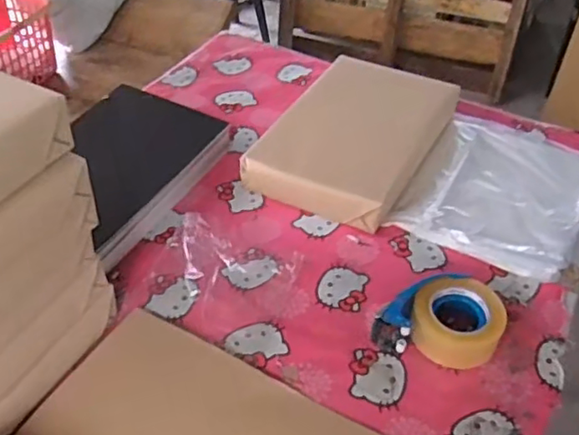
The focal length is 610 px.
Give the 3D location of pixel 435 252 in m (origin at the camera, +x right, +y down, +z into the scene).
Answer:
(0.229, 0.054, 0.955)

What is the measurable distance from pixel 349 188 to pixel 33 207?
20.75 inches

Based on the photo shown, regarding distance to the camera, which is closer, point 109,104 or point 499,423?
point 499,423

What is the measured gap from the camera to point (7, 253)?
63.3 centimetres

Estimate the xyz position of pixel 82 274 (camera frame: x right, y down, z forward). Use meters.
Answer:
(-0.261, 0.072, 0.768)

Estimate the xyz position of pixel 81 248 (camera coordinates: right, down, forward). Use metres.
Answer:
(-0.253, 0.038, 0.742)

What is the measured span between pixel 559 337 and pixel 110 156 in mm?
789

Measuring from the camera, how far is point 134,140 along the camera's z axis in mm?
1105

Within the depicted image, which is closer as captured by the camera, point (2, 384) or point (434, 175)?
point (2, 384)

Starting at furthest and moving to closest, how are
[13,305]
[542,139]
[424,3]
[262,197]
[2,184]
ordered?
[424,3]
[542,139]
[262,197]
[13,305]
[2,184]

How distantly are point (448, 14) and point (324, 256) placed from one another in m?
1.74

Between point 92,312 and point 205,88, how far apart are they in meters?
0.64

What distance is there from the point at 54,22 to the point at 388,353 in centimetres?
166.4

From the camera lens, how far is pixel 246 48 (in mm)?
1346

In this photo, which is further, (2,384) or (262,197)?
(262,197)

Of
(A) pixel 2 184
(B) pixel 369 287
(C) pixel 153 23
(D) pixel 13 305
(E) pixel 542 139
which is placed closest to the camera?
(A) pixel 2 184

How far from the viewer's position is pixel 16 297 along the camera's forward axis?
0.68 metres

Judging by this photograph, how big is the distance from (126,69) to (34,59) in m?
0.28

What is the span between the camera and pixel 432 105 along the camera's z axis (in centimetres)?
114.1

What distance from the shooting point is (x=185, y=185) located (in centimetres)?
107.0

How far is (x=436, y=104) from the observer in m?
1.14

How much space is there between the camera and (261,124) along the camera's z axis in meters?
1.21

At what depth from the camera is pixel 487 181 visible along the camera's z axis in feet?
3.45
